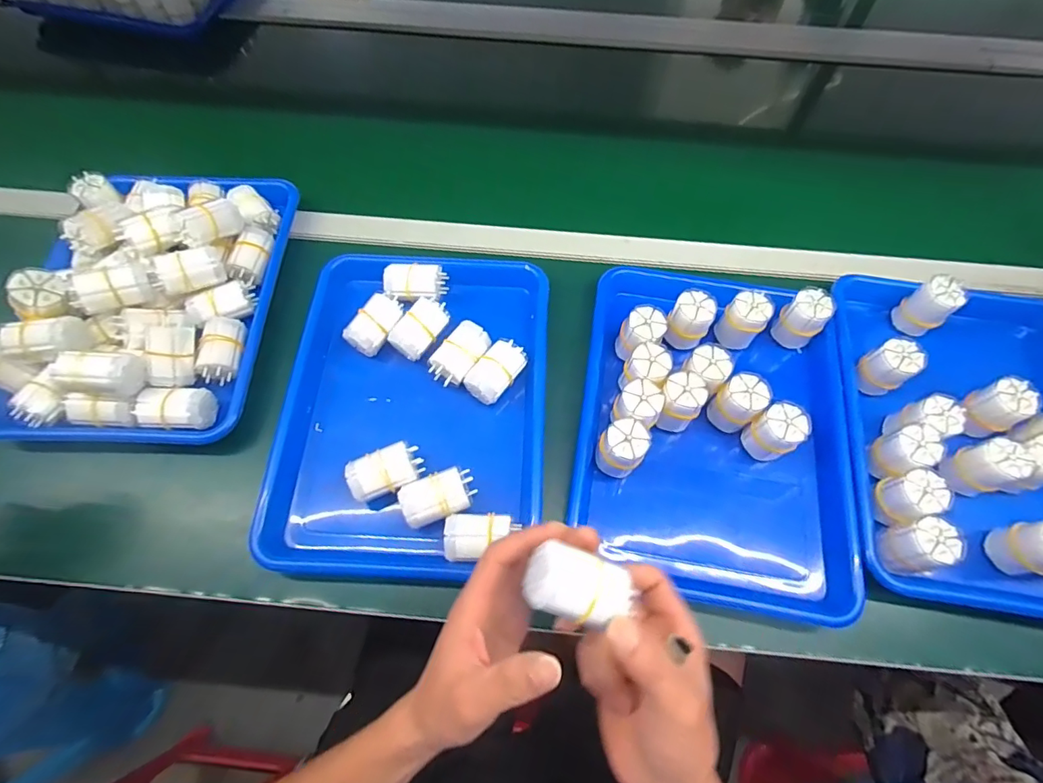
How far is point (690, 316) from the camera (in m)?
0.488
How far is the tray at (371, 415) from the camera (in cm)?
49.0
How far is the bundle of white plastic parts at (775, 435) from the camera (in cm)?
45.9
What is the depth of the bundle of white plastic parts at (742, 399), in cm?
47.6
